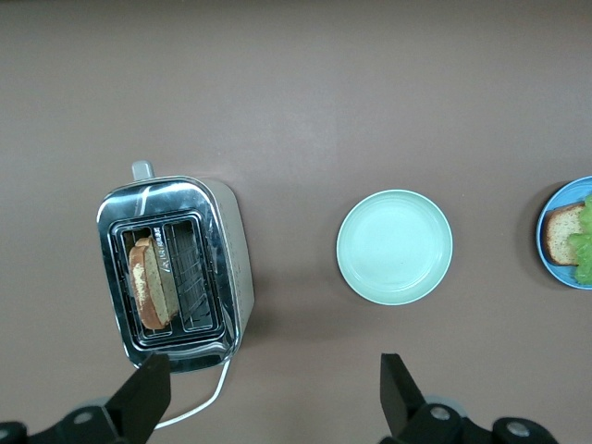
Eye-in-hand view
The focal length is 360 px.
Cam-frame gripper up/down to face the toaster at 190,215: up
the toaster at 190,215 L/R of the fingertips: left
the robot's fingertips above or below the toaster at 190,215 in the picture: below
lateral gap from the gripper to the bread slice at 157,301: left 15.3 centimeters
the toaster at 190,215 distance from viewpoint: 43.3 centimeters
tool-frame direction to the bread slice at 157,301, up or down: down
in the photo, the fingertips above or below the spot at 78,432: above
